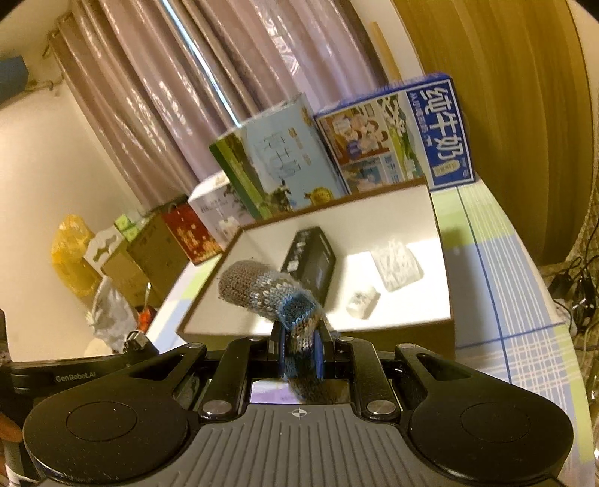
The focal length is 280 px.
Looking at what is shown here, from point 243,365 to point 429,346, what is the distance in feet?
0.67

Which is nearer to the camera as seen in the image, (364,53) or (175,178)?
(364,53)

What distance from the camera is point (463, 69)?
420 millimetres

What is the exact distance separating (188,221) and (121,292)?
88.4 cm

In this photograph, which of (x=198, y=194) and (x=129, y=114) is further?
(x=129, y=114)

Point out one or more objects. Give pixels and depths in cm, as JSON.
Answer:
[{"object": "coarse knitted wool sock", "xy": [277, 296], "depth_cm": 11.8}]

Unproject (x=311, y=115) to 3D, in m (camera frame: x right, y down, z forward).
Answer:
(0.024, -0.279, 0.495)

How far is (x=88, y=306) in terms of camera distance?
1.42m

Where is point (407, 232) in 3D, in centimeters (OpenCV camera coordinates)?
(17.7, -4.3, 43.3)

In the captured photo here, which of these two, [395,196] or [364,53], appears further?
[364,53]

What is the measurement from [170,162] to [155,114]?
33.2 cm

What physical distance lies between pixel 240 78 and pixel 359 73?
0.60 m

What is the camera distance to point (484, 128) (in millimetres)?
493

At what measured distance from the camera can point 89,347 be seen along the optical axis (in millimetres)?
1372

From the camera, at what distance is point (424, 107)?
42.2cm

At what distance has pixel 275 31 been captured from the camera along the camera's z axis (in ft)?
3.32

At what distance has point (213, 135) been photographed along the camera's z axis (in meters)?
1.44

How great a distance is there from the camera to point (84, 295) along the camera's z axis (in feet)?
4.41
